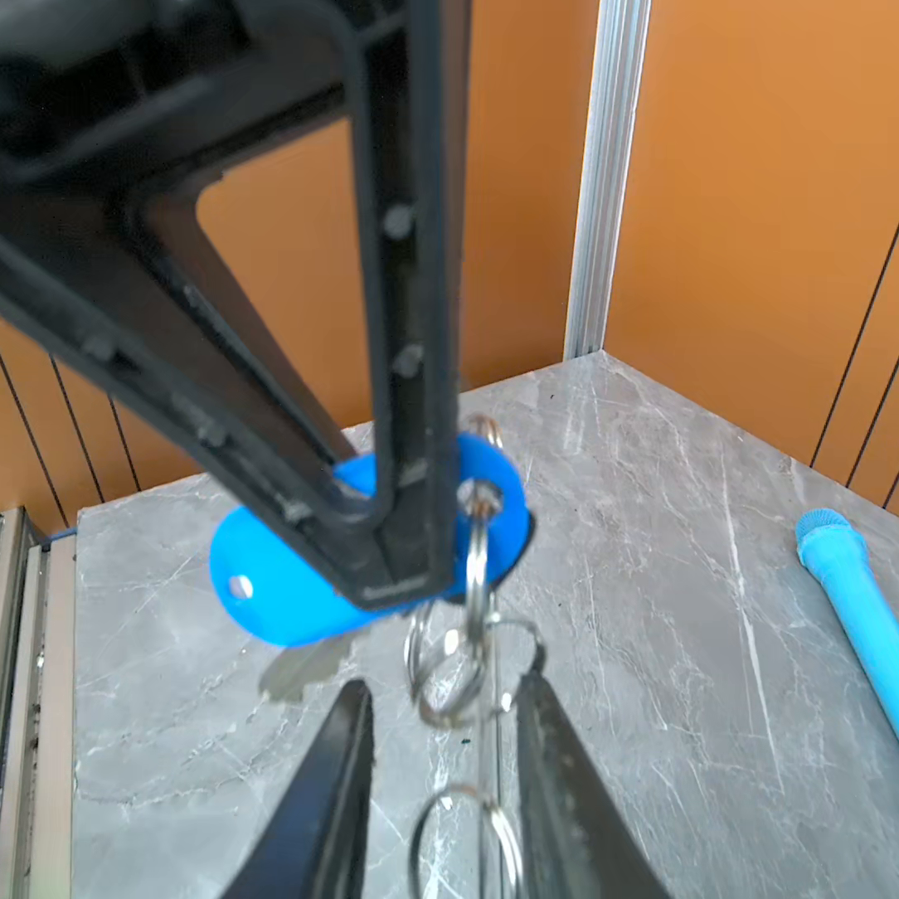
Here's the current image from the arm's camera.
Q: Suppose a calibration error shifted a marker from the blue tube to the keys at pixel x=270, y=593. In which direction is the shift, right or left?
A: Left
Q: The blue tube should sit in the middle of the final image. Adding canvas is not allowed, only trimming: which side, left or right?
A: Left
Q: Swinging the camera to the right, is the keys at pixel x=270, y=593 lost from view earlier or later than the middle of the current shot?
A: Earlier
Q: If they were exactly equal in size, which would fill less of the frame: the blue tube or the keys at pixel x=270, y=593?
A: The blue tube
Q: Does the keys at pixel x=270, y=593 fail to be nearer the lens than the blue tube?
A: No
